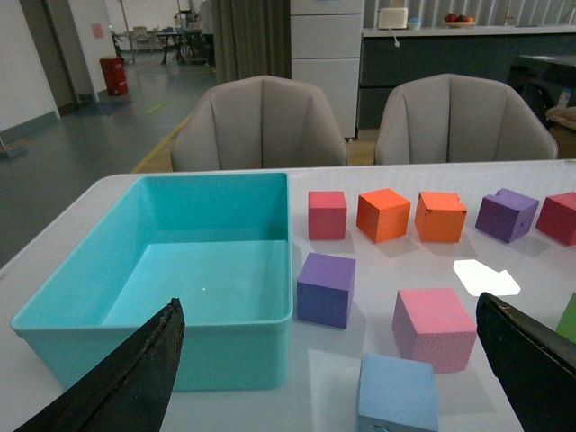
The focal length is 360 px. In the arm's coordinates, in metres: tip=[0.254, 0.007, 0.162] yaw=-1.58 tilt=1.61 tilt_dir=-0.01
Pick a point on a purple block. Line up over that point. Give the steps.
Purple block: pixel (324, 288)
Going straight down, the gripper lands: below the image
Error right in the image ≈ 0.036 m
Error up in the image ≈ 0.231 m
Image right, in the arm's axes = (cos(yaw), sin(yaw)) = (cos(-1.58), sin(-1.58)) = (-0.009, -1.000)
Image up, in the arm's axes = (-sin(yaw), cos(yaw)) = (1.000, -0.009)
Move = error right × image right + error up × image up = 0.036 × (-0.009, -1.000) + 0.231 × (1.000, -0.009) = (0.231, -0.038) m
Goal = tip + move = (0.254, 0.007) + (0.231, -0.038) = (0.485, -0.031) m
Length of the move = √(0.231² + (-0.038)²) = 0.234 m
Lined up already (within 0.02 m)? 0.234 ≥ 0.02, so no
